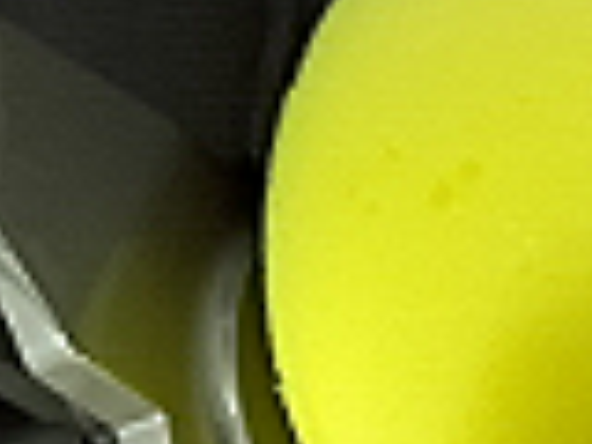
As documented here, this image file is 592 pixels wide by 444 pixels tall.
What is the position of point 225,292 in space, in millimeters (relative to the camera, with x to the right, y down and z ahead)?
(-16, 17, 153)

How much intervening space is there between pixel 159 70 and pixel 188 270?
16.7 centimetres

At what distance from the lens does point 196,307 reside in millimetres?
150

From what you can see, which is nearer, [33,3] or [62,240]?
[62,240]

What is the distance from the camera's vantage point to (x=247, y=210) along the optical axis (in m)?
0.170

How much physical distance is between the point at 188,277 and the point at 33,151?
0.043 meters

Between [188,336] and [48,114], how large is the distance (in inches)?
2.36

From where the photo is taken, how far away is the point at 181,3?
28.5cm

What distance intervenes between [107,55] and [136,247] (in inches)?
7.52

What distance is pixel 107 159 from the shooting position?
15.6cm

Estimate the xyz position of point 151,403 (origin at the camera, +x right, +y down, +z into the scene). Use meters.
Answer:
(-0.030, 0.038, 0.135)

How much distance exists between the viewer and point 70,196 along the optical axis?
0.480ft

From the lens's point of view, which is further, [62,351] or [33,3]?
[33,3]

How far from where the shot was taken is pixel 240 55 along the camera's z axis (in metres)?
0.274

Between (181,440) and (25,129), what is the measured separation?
76mm

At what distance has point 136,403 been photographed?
0.443 ft

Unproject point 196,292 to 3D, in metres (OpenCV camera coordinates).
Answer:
(-0.023, 0.016, 0.151)

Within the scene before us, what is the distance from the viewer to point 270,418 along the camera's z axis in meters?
0.143

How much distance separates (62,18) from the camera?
0.327 m

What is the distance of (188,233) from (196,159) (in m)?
0.023

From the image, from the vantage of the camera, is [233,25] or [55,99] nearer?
[55,99]
